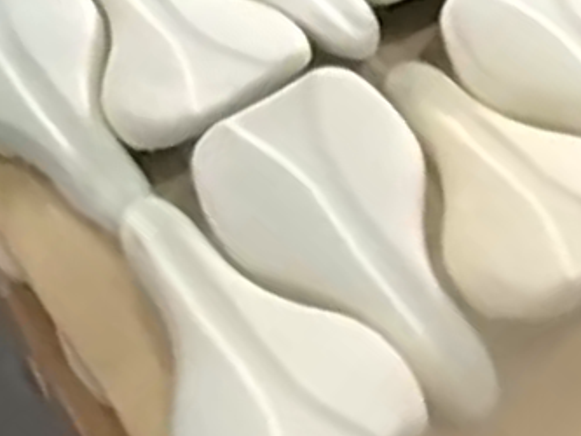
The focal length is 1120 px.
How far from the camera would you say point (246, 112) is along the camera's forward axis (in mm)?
662

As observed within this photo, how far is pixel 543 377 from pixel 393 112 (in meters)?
0.184

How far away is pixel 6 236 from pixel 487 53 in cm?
32.3

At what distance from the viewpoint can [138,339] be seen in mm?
674

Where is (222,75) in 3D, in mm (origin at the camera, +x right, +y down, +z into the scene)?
(-41, -86, 680)

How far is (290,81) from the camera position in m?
0.686

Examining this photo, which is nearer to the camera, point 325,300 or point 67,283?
point 325,300

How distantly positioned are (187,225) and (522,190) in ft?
0.627

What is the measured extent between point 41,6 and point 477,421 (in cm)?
39.9

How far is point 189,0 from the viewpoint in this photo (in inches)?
29.49

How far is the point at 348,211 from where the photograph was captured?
2.074 feet

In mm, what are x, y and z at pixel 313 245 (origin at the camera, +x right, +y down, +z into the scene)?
(13, 15, 632)

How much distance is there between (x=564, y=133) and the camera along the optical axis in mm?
654

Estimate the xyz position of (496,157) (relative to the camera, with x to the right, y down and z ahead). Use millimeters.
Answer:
(119, -35, 637)

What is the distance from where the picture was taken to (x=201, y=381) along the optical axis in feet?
1.933

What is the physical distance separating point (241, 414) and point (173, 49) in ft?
0.825

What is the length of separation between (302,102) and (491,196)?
127 mm

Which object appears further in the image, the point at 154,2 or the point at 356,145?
the point at 154,2

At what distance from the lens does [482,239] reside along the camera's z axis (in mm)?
598

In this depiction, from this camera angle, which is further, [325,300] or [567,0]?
[567,0]

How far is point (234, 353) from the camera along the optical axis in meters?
0.593
